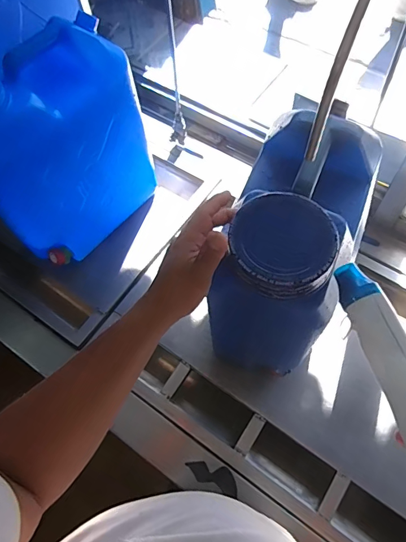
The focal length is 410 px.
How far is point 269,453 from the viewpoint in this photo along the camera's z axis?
2.616 ft

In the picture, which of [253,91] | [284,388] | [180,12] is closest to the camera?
[284,388]

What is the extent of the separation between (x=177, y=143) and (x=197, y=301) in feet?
2.550

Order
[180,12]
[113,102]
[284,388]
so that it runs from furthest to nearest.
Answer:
[180,12], [284,388], [113,102]

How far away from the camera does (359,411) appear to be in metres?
0.771

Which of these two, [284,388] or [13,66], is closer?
[13,66]

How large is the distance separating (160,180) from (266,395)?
2.143 ft

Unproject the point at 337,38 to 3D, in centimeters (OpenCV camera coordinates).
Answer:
(75.1, -130.0, 220.4)

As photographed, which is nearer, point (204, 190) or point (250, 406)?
point (250, 406)

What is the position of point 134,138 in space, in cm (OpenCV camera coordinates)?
(-14.0, -27.3, 82.7)

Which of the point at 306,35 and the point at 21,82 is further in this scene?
the point at 306,35

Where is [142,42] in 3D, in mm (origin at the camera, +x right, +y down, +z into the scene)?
(-205, -779, 1359)

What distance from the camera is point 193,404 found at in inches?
33.88

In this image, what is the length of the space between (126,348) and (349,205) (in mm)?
360

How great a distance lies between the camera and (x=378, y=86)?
2.132 m

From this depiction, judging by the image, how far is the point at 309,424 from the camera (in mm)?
794

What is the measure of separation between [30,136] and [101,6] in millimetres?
1206

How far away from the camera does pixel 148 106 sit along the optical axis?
1.173m

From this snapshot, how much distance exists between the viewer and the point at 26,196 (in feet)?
2.344

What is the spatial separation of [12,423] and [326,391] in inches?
23.78

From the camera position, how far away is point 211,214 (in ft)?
1.437

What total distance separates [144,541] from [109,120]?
0.639 meters

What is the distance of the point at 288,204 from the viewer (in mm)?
465
